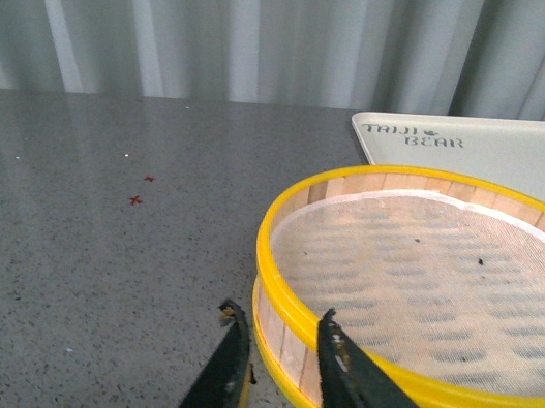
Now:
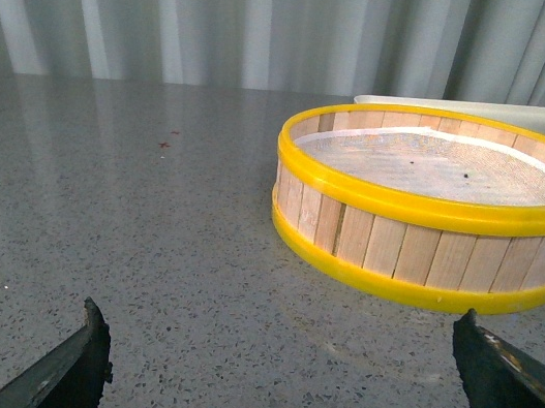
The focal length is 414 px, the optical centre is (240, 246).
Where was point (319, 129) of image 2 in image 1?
[309, 200]
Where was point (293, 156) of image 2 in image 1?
[272, 285]
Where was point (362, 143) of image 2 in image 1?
[359, 210]
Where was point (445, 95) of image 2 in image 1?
[452, 107]
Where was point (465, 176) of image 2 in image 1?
[480, 262]
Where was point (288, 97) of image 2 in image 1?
[278, 113]
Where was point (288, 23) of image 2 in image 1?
[277, 30]
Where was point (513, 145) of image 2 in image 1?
[537, 223]
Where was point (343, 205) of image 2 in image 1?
hidden
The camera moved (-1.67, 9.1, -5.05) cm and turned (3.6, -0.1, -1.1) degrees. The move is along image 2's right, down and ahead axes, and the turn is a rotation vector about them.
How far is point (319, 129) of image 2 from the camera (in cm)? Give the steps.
In image 1: (309, 200)
Lens distortion: small
With the camera's turn undone = (309, 200) rotated by (-3.6, 0.1, 1.1) degrees = (310, 228)
Disparity in y = 228 - 129 = 99 px
Pixels from centre = 228 - 246 = -18 px
Depth = (focal length × move down - pixels from centre × move ahead) / disparity = (414 × 9.1 - (-18) × (-5.05)) / 99 = (3767.4 - 90.9) / 99 = 3676.5 / 99 = 37.1 cm
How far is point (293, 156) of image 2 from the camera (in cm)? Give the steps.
In image 1: (272, 285)
Lens distortion: small
With the camera's turn undone = (272, 285) rotated by (-3.6, 0.1, 1.1) degrees = (272, 312)
Disparity in y = 312 - 156 = 156 px
Pixels from centre = 312 - 246 = 66 px
Depth = (focal length × move down - pixels from centre × move ahead) / disparity = (414 × 9.1 - 66 × (-5.05)) / 156 = (3767.4 - (-333.3)) / 156 = 4100.7 / 156 = 26.3 cm
